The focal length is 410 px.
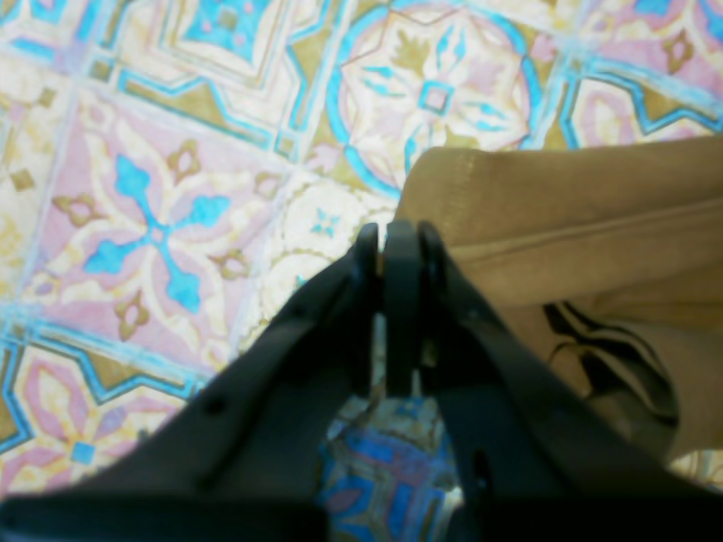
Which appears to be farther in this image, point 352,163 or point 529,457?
point 352,163

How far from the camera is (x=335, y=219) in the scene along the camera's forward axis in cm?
16.6

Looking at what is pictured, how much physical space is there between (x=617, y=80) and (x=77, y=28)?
0.718 feet

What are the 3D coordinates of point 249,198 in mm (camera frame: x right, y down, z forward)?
(-44, -29, 168)

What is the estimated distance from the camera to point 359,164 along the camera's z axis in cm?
16.6

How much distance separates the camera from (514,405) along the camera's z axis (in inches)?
2.37

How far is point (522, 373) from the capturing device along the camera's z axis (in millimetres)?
66

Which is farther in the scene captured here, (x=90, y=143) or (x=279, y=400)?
(x=90, y=143)

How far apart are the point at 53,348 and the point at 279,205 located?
10.4 centimetres

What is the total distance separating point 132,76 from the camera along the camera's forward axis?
0.170 meters

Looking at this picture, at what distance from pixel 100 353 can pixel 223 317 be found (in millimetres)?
49

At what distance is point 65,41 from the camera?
17.1 cm

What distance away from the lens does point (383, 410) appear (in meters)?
0.165

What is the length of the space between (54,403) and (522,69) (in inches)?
9.03

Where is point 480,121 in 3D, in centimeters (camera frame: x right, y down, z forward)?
(4.9, -6.1, 16.4)

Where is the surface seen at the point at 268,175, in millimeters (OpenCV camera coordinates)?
(-37, -38, 167)

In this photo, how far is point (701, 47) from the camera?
0.159 metres

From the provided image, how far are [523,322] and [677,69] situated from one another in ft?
0.412

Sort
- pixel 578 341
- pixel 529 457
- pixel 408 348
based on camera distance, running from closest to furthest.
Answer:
pixel 529 457
pixel 408 348
pixel 578 341

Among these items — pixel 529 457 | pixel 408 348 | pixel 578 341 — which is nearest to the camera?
pixel 529 457

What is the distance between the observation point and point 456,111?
16.5 cm

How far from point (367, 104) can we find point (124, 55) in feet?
0.320

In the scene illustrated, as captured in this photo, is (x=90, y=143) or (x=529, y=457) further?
(x=90, y=143)
